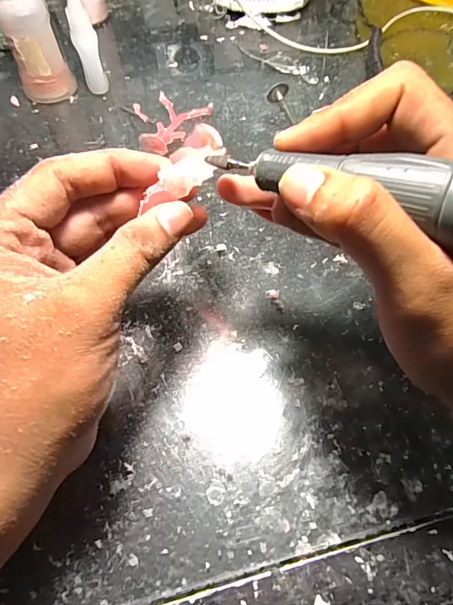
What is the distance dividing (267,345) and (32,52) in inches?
11.78

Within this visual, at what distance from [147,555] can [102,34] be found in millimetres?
459

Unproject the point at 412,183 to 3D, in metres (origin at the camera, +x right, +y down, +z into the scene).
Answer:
(0.058, -0.037, 0.126)

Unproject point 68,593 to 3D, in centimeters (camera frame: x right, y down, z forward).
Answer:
(-6.8, 12.7, 19.4)

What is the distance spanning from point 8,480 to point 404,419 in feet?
0.603

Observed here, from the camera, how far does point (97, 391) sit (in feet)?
0.520

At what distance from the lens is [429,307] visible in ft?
0.420

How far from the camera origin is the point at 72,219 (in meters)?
0.190

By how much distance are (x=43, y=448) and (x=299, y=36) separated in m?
0.445

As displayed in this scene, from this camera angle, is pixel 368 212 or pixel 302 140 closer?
pixel 368 212

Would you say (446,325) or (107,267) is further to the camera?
(107,267)

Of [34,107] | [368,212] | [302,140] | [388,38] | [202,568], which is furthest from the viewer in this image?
[388,38]

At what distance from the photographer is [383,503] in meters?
0.205

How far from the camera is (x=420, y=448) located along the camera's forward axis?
0.708 feet

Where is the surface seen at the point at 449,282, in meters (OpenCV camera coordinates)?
(0.069, -0.006, 0.126)

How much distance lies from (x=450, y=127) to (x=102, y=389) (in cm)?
15.3

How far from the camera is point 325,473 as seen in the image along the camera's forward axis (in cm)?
21.2

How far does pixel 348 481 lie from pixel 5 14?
392 millimetres

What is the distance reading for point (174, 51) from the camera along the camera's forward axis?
415 millimetres

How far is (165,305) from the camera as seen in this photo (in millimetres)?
266

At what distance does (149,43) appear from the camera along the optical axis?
0.424 meters

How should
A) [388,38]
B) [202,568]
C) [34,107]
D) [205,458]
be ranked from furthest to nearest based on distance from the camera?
[388,38], [34,107], [205,458], [202,568]

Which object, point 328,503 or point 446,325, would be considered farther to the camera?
point 328,503
